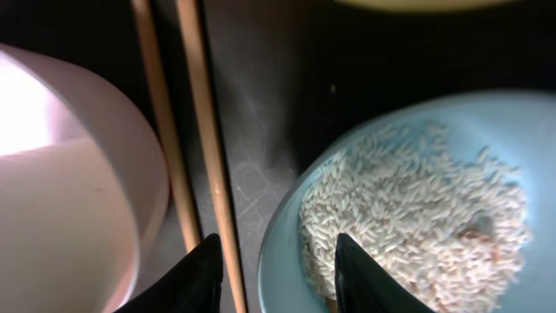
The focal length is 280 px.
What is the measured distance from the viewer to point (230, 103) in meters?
0.12

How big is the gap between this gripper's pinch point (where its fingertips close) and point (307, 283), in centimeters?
4.5

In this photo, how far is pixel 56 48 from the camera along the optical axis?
12.3cm

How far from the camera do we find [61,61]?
114 mm

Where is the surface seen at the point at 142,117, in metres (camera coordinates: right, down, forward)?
(-0.059, -0.017, 0.124)

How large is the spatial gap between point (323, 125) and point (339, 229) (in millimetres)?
47

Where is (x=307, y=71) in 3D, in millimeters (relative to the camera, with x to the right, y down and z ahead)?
(13, -34, 115)

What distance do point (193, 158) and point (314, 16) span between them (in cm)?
8.1

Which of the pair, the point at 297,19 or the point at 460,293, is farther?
the point at 460,293

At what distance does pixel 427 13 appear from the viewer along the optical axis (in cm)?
10.4

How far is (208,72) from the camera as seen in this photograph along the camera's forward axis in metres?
0.12

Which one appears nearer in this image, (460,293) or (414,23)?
(414,23)

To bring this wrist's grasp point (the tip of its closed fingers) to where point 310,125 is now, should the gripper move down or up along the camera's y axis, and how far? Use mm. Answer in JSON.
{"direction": "up", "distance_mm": 48}

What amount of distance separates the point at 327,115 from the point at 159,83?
0.241 ft

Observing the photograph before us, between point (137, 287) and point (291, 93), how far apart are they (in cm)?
13.9

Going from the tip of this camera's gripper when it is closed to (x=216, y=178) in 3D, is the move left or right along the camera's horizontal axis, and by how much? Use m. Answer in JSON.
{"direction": "left", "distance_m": 0.027}

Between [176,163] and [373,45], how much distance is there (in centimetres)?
9.9

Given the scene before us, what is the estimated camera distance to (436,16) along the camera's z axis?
0.10 metres

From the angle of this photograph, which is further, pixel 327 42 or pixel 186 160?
pixel 186 160

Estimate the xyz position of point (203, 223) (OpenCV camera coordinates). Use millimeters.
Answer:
(-37, 35, 144)

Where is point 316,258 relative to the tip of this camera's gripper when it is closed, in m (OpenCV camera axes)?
(0.019, 0.012, 0.033)

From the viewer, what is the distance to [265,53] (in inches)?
4.51

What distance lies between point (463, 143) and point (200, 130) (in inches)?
4.29

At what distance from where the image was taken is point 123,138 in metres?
0.10

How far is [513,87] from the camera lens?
0.11 m
